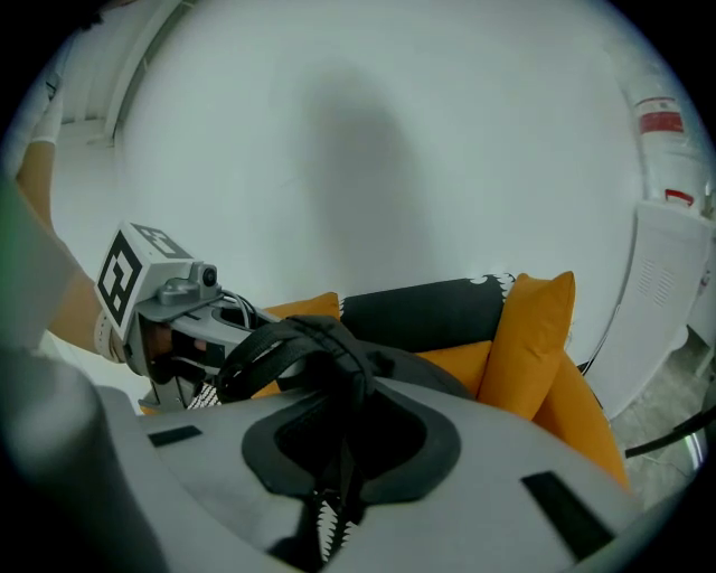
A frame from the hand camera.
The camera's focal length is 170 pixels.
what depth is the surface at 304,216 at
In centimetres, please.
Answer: Approx. 43.4 centimetres.
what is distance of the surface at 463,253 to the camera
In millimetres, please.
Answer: Approx. 375 millimetres.
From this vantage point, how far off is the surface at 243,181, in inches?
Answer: Approx. 16.3 inches.
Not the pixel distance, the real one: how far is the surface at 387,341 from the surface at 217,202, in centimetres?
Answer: Approx. 73.0 centimetres.
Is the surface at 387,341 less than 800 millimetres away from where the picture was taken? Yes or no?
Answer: Yes.
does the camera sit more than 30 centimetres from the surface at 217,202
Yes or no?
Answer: Yes.
